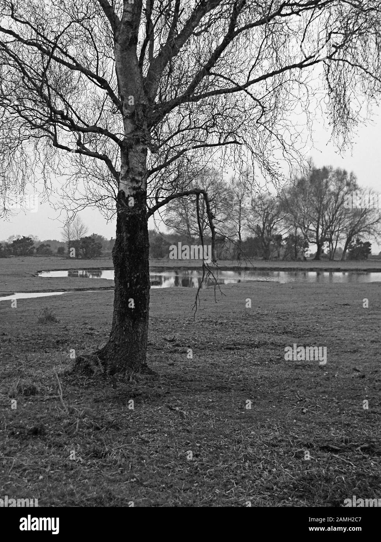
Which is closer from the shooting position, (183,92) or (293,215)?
(183,92)

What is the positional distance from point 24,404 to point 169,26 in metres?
5.36

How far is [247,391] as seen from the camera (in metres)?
6.08

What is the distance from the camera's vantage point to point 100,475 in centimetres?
384

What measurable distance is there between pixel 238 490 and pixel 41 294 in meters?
18.2

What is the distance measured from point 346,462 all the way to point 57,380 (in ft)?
13.3

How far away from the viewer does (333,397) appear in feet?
19.4

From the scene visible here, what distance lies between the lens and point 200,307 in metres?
15.0

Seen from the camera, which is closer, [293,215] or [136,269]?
[136,269]

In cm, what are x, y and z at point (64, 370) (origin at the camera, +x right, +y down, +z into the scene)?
(-193, 153, 658)

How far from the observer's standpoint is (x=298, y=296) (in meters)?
19.1

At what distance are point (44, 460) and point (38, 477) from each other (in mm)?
281

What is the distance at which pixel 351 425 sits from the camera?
16.4 feet

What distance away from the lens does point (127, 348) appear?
643 centimetres

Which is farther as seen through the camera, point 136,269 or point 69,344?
point 69,344

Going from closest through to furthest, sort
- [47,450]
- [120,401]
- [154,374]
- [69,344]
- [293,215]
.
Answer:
[47,450] < [120,401] < [154,374] < [69,344] < [293,215]

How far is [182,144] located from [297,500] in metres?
4.42

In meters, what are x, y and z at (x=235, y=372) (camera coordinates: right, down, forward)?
(0.73, 1.65, 7.01)

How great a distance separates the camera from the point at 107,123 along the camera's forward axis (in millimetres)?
7367

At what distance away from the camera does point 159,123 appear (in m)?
5.97

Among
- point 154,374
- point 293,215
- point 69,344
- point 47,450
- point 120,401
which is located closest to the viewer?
point 47,450

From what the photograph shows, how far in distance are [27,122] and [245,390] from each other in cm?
524

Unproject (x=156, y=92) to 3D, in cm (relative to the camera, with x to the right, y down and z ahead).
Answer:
(-49, -258, 621)
